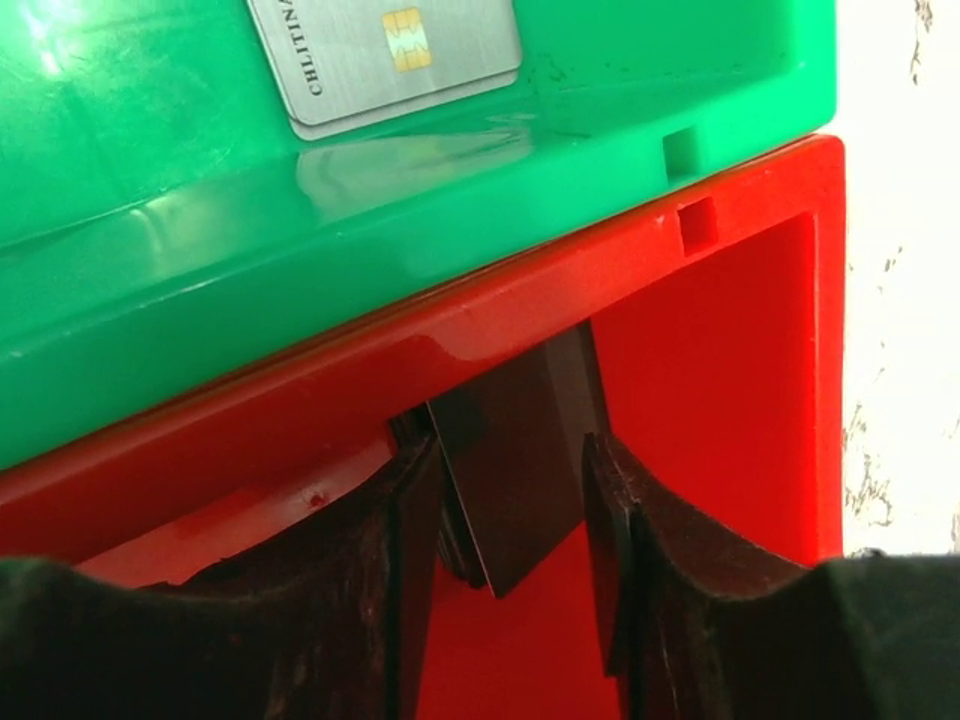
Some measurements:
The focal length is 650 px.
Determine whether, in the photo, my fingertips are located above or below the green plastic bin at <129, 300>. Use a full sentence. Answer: The fingertips appear below the green plastic bin at <129, 300> in the photo.
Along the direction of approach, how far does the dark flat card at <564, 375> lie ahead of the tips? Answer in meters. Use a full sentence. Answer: Counting only the direction the gripper points, the dark flat card at <564, 375> is ahead of the jaw tips by 0.025 m.
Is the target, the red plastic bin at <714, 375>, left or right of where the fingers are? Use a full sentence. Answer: To grasp the red plastic bin at <714, 375>, the jaws have to slide right.
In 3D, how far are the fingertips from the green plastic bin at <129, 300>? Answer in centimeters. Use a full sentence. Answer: The green plastic bin at <129, 300> sits 10.0 cm from the gripper's fingertips.
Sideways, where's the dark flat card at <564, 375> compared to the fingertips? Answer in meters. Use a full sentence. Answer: To be in line with the dark flat card at <564, 375>, the fingertips should slide 0.012 m to the right.
